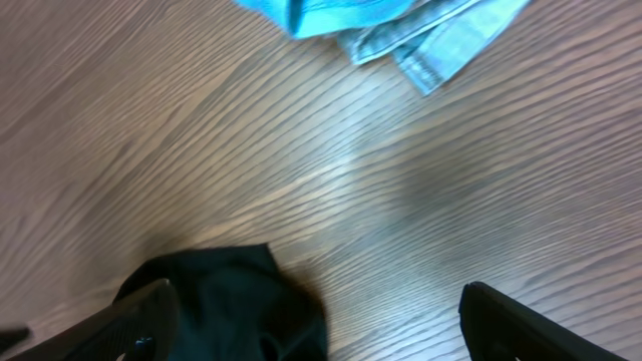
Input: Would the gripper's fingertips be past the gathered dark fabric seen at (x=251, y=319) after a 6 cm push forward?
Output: No
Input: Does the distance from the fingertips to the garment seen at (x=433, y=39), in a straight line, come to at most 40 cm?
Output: Yes
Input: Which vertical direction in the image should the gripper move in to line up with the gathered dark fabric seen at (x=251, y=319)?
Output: Down
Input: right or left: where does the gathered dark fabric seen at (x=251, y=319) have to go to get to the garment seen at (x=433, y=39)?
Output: Right
